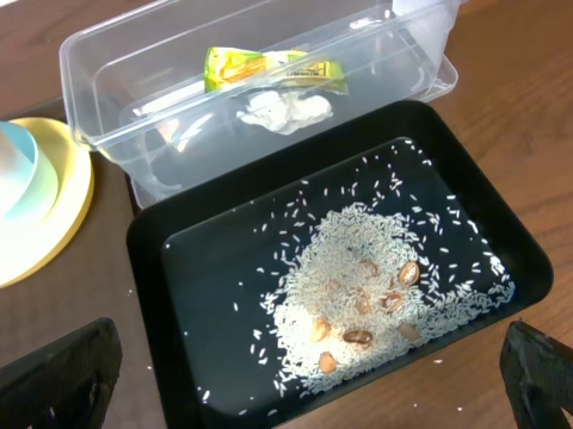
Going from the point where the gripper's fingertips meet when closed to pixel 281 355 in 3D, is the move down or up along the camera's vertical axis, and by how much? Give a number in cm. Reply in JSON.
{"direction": "down", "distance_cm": 6.9}

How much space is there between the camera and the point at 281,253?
31.7 cm

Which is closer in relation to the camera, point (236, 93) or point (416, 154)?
point (236, 93)

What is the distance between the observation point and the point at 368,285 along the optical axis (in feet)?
0.959

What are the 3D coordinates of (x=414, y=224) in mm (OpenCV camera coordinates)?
(103, 8, 307)

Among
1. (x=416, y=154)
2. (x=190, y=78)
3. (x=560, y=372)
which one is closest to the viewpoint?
(x=560, y=372)

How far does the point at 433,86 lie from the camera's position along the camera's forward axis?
1.168 ft

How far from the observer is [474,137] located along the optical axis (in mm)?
331

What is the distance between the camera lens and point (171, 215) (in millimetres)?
329

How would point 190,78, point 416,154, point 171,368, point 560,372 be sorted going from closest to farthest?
point 560,372, point 171,368, point 416,154, point 190,78

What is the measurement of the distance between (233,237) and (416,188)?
0.522 feet

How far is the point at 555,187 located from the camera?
0.300 m

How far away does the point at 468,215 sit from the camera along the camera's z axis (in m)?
0.302

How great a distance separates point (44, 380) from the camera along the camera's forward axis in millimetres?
72

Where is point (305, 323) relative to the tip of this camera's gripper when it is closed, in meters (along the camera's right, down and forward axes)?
(0.010, 0.047, 0.195)

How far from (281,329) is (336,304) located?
0.045 m

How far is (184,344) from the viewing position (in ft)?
0.987

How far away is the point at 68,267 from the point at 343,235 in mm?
240

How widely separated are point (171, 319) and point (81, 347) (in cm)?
23.3

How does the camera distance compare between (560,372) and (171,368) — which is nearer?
(560,372)

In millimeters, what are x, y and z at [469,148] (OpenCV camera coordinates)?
(159, -58, 327)

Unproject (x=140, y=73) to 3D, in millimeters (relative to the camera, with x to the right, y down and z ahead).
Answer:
(-135, -131, 364)

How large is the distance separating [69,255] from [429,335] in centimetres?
30.8

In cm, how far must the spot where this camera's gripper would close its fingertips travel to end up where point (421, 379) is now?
20.4

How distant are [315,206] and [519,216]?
162 mm

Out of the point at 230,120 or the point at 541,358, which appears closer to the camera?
the point at 541,358

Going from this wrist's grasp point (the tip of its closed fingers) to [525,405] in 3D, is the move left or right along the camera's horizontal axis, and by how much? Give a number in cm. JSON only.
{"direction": "right", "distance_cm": 4.8}
